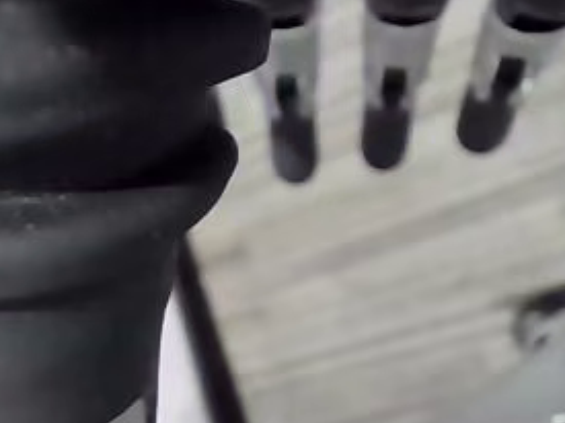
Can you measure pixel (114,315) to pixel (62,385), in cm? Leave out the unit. 0.9
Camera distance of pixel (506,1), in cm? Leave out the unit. 11.2
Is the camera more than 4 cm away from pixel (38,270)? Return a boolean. true
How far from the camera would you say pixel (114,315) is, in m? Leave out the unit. 0.064
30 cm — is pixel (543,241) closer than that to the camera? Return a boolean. false
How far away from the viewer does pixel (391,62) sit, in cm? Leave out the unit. 14.1
